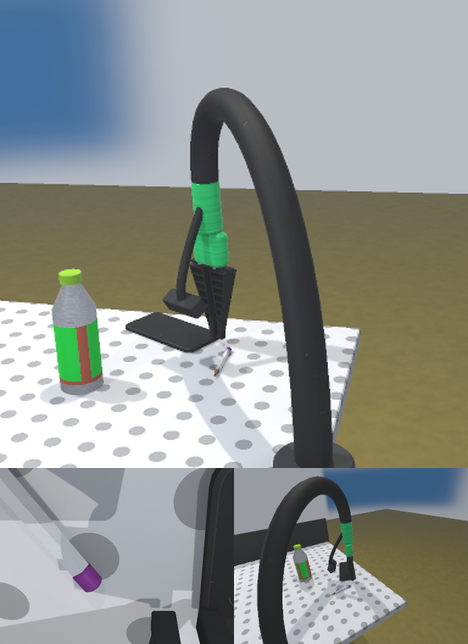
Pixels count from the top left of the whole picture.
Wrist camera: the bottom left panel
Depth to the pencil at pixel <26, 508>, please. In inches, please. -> 3.3 inches.
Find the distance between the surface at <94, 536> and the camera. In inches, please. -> 3.7 inches.
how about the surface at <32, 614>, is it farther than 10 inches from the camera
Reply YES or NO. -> NO.
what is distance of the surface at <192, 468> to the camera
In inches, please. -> 3.1 inches.
